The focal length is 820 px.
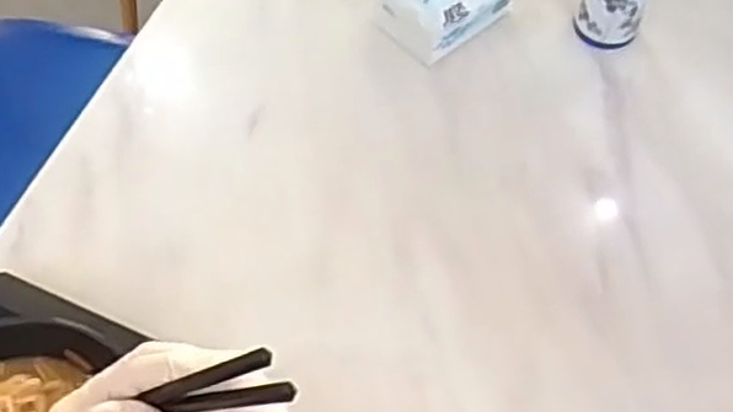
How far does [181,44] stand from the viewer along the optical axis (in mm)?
755

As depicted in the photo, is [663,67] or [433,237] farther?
[663,67]

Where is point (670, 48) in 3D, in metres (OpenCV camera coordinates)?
(0.288, -0.150, 0.779)

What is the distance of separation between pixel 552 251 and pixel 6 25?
95.7cm

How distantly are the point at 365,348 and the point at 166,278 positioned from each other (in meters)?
0.16

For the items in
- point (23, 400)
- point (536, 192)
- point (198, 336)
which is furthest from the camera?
point (536, 192)

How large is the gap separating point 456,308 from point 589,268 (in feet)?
0.38

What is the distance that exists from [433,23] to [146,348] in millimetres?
429

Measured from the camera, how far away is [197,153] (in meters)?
0.70

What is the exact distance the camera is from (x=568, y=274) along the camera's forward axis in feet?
2.16

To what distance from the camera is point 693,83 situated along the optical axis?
0.77 metres

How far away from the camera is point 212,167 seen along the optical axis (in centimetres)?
69.1

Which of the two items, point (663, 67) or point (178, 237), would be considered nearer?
point (178, 237)

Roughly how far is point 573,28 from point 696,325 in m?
0.30

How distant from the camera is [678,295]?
0.65m

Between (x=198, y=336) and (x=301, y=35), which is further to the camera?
(x=301, y=35)

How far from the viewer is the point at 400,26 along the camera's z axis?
2.467 ft

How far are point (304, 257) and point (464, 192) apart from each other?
0.476 feet

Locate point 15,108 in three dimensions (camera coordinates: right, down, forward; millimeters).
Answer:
(-513, -142, 1169)

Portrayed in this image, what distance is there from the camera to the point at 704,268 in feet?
2.18

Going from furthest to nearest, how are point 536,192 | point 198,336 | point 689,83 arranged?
point 689,83
point 536,192
point 198,336

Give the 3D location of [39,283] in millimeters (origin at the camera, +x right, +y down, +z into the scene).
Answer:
(-250, 59, 619)

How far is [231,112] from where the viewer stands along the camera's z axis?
0.72 metres
